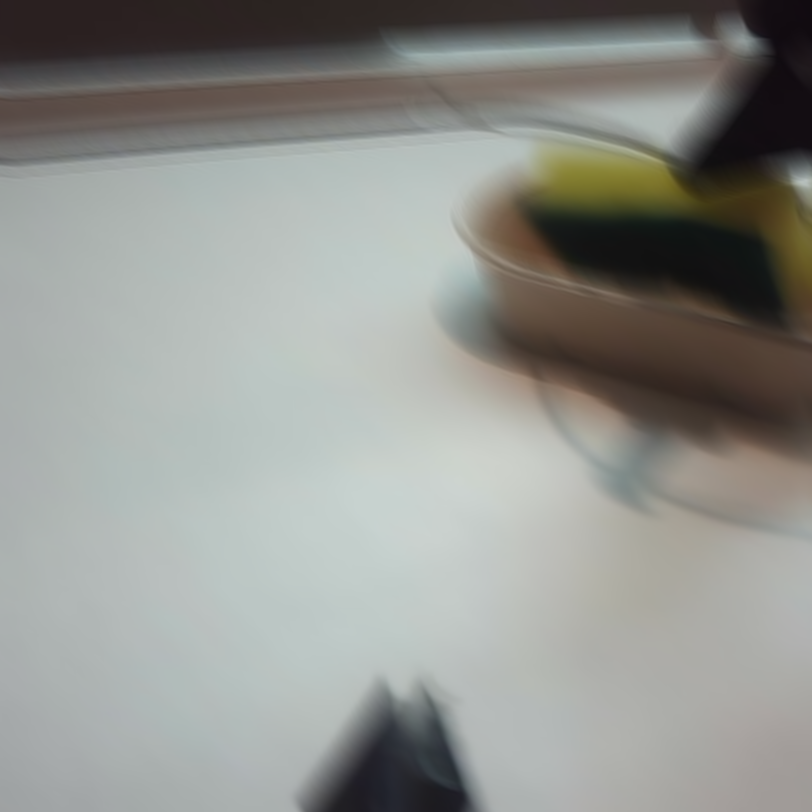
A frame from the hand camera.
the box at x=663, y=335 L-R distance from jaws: 7.8 cm right
